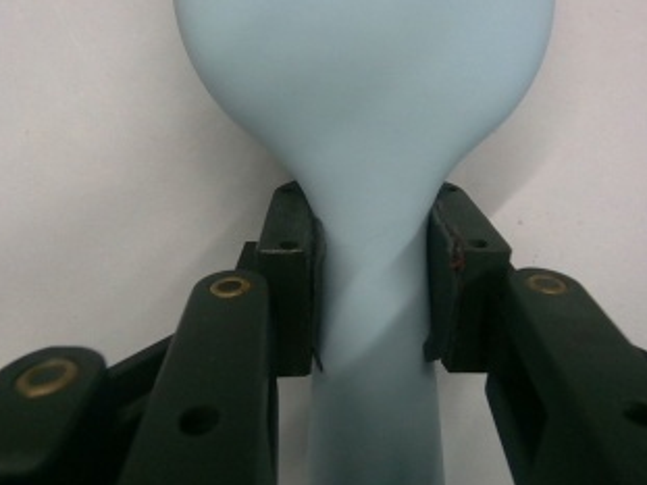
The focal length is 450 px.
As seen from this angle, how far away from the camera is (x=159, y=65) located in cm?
11.8

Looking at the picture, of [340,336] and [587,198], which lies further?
[587,198]

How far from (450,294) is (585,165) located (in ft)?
0.209

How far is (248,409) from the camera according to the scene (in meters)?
0.053

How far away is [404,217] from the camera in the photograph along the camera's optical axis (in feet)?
0.288

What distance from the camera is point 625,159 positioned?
0.114 metres

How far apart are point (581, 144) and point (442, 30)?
6.4 cm

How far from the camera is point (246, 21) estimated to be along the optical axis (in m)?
0.074

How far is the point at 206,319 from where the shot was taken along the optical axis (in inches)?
2.71

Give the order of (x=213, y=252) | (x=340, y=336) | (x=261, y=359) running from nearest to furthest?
(x=261, y=359) → (x=340, y=336) → (x=213, y=252)

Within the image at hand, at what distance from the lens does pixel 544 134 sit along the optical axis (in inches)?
4.53

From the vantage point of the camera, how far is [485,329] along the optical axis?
81mm

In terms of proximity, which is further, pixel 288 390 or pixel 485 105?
pixel 288 390

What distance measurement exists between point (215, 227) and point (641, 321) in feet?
0.355

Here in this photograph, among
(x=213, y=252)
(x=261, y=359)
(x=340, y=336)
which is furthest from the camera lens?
(x=213, y=252)

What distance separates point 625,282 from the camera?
110 millimetres

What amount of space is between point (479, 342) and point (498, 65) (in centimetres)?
4.9

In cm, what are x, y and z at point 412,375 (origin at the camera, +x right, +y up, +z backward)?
(1.8, -2.6, -8.7)

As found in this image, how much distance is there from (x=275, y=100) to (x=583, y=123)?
3.35 inches

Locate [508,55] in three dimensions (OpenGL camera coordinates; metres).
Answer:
(0.032, 0.032, -0.076)

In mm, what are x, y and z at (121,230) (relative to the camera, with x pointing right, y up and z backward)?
(-49, 3, -112)

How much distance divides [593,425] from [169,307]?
0.091 meters

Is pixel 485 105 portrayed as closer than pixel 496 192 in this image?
Yes
